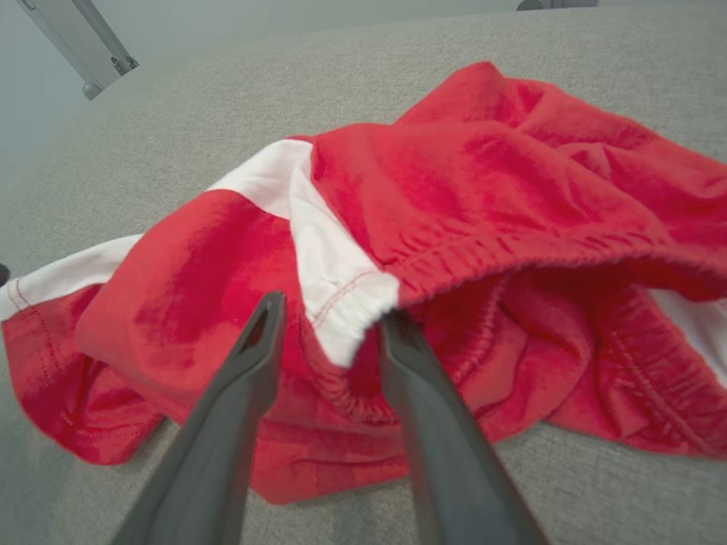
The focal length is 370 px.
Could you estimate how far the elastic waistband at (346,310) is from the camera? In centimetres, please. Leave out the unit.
9.1
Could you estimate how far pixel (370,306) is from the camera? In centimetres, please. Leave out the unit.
9.0
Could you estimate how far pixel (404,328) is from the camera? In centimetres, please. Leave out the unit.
9.1
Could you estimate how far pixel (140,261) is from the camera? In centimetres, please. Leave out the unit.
13.0
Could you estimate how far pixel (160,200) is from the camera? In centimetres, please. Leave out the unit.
24.9
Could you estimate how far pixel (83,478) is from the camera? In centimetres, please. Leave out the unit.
16.1
